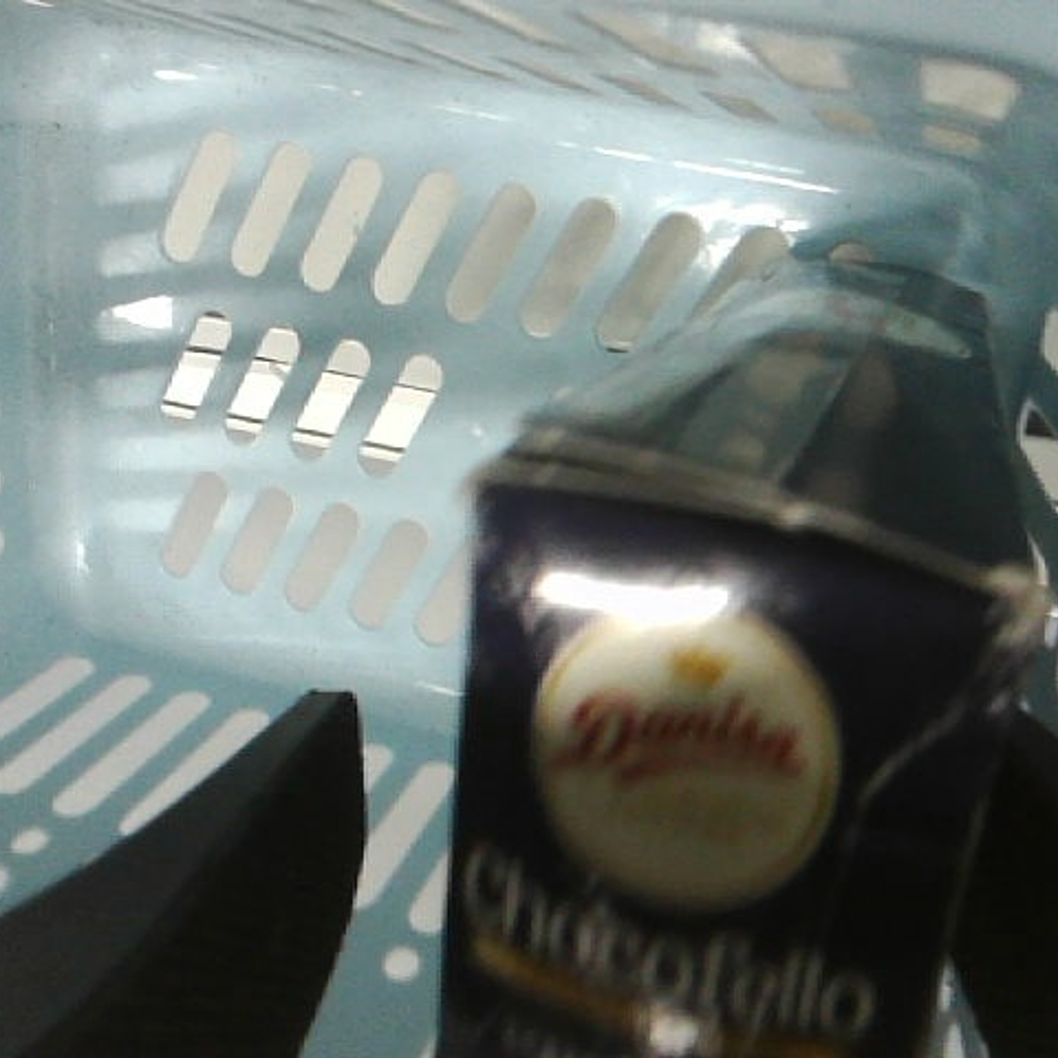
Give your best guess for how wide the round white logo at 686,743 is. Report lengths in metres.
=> 0.021 metres
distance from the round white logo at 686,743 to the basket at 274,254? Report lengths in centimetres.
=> 19.4 centimetres
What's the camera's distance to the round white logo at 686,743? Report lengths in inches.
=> 3.0 inches
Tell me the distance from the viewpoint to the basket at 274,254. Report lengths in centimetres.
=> 23.7 centimetres
